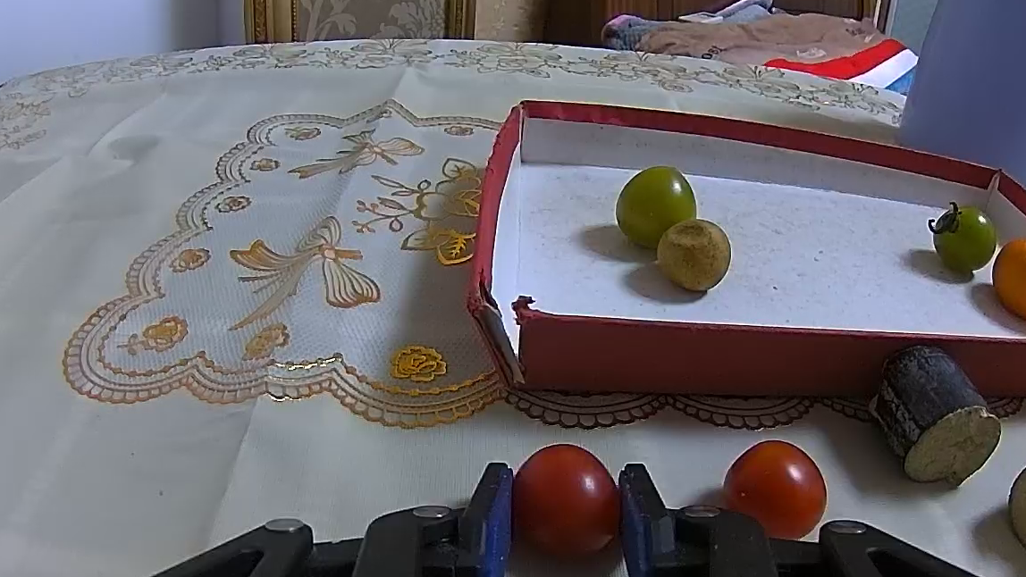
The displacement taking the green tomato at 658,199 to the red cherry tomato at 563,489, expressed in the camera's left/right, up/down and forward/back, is 4 centimetres to the left, 9 centimetres down and 13 centimetres back.
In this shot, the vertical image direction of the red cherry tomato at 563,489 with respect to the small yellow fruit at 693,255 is down.
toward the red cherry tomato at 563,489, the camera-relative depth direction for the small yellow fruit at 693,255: closer
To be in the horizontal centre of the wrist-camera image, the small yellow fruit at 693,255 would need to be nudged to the left.
